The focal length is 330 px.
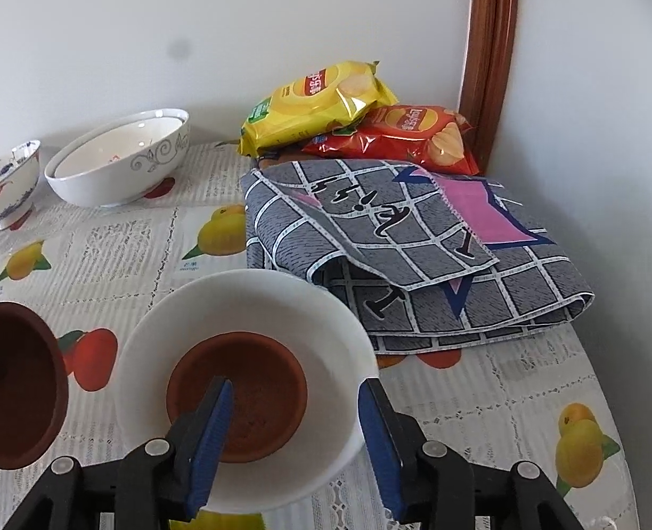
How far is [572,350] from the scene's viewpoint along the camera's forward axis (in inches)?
8.47

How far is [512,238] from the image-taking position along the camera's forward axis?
25.2 cm

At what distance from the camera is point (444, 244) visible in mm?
248

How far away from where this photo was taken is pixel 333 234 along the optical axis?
0.183 m

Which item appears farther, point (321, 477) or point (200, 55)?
point (200, 55)

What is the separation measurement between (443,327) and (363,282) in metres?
0.063

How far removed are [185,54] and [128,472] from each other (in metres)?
0.499

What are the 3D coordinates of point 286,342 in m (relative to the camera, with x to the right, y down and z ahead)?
(-0.020, 0.041, 0.169)

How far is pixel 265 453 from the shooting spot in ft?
0.424

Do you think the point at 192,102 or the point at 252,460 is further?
the point at 192,102

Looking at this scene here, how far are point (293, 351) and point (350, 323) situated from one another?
0.116 ft

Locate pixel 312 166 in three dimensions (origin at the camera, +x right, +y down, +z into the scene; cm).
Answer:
(-1.1, -8.9, 29.0)

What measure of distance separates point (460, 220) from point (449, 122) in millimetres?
141

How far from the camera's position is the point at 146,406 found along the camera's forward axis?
0.417ft

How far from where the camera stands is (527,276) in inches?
8.65

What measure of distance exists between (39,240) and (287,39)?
0.422 meters

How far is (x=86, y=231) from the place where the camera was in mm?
280

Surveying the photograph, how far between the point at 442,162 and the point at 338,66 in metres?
0.166

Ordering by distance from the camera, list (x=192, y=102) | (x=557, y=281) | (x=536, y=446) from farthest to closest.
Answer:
(x=192, y=102), (x=557, y=281), (x=536, y=446)

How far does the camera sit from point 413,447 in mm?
74

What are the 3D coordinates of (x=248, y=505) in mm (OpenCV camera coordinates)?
(-27, 87, 93)

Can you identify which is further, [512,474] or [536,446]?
[536,446]

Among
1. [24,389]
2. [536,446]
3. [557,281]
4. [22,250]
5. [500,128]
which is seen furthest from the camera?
[500,128]
